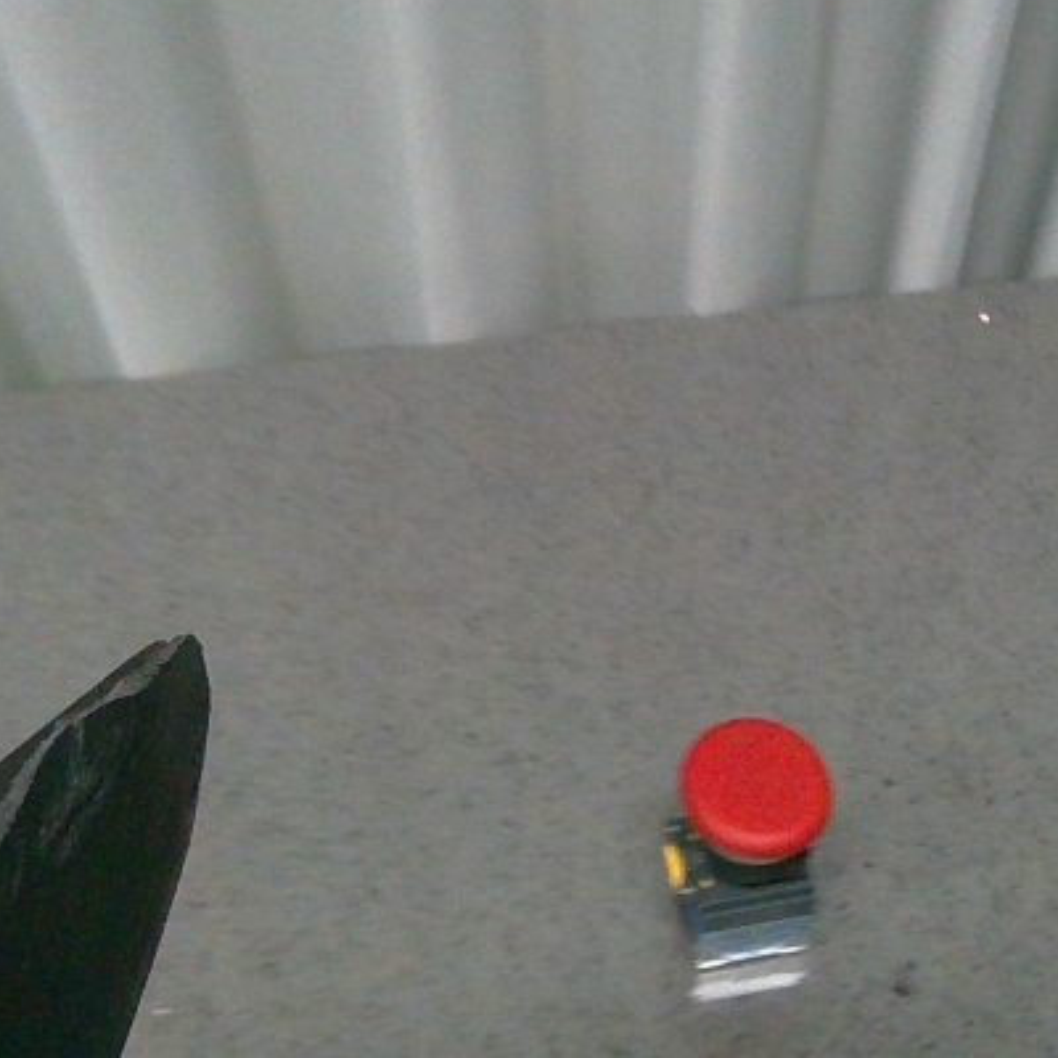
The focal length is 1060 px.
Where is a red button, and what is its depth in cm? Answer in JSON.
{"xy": [755, 781], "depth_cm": 26.3}
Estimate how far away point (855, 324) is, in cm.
54.9
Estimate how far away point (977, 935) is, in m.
0.30
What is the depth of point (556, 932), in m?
0.31
